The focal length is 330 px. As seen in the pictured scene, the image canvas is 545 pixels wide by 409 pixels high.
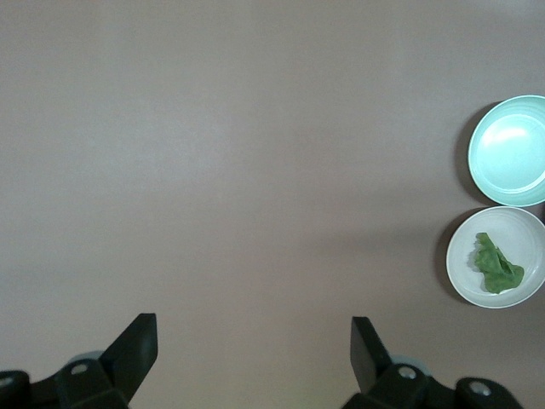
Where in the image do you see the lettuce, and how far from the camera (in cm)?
[497, 265], 60.9 cm

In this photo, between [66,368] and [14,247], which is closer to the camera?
[66,368]

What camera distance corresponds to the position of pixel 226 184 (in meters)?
0.63

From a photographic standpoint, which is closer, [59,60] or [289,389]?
[59,60]

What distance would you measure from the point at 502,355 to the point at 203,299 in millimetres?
620

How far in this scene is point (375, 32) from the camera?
0.59 m

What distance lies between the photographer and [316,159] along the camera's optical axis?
0.62 metres

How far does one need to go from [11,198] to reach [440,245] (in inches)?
33.05

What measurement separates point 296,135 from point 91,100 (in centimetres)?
38.7

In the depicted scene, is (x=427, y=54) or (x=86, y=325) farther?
(x=86, y=325)

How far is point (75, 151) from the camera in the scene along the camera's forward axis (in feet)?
2.04

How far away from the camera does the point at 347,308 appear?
0.66m

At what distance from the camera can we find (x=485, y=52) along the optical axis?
591 mm

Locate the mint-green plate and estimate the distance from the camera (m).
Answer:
(511, 148), 0.604 m

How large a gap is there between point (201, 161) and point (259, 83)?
180 millimetres

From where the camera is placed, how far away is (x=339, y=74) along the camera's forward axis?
599 mm

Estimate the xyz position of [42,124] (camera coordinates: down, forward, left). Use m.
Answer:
(-0.157, 0.616, 0.439)

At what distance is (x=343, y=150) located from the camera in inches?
24.27

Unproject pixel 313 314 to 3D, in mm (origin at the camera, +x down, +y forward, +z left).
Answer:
(214, 660, -77)

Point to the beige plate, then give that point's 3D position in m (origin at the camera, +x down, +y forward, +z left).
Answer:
[459, 269], at (0.119, 0.634, -0.357)
